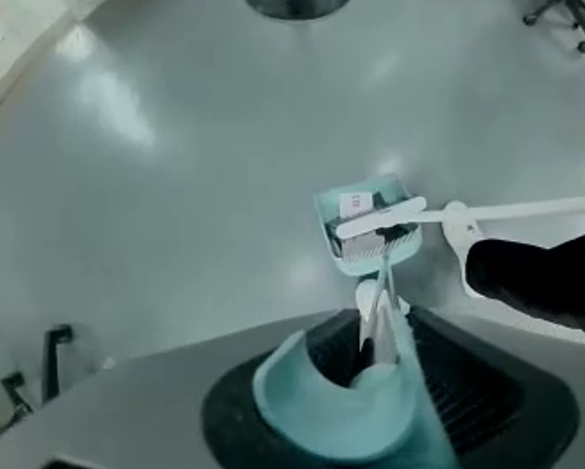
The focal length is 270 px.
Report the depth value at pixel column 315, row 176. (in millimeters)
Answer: 781 mm.
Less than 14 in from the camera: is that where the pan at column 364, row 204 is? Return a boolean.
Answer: False
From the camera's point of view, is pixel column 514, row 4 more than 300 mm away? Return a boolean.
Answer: True
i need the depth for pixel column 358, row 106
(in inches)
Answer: 31.0 in.
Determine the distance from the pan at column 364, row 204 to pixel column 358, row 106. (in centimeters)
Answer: 33.2 cm.
